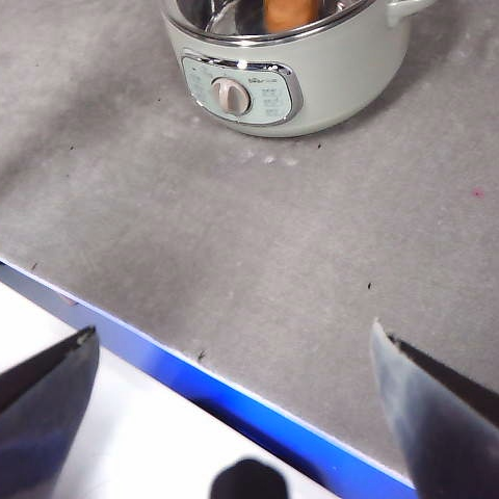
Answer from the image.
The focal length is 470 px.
Estimate the knob at 233,99's real width, not how big it looks in the image.
(A) 3.9 inches (B) 1.5 inches (C) 1.0 inches (D) 2.4 inches
(B)

Please tell me whether the lid at 231,21 or the knob at 233,99 is farther from the camera.
(A) the lid (B) the knob
(A)

Please estimate how far the knob at 233,99 lies from the lid at 231,21.
(A) 10.3 inches (B) 6.7 inches
(B)

